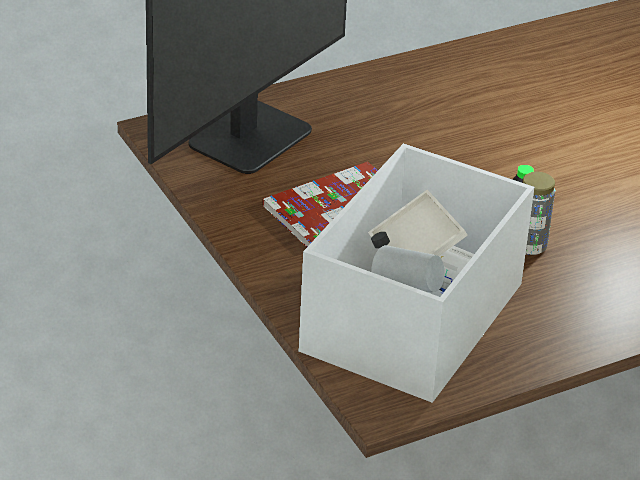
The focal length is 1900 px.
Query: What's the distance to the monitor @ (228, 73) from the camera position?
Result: ~12.1 ft.
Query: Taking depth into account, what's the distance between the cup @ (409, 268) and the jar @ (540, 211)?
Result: ~1.5 ft.
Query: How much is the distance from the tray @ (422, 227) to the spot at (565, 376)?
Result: ~1.2 ft.
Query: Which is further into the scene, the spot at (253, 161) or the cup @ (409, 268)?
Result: The spot at (253, 161).
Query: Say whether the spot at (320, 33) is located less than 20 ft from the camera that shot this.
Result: Yes.
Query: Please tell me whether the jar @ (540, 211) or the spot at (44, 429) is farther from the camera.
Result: The spot at (44, 429).
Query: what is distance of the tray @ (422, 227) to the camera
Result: ~10.9 ft.
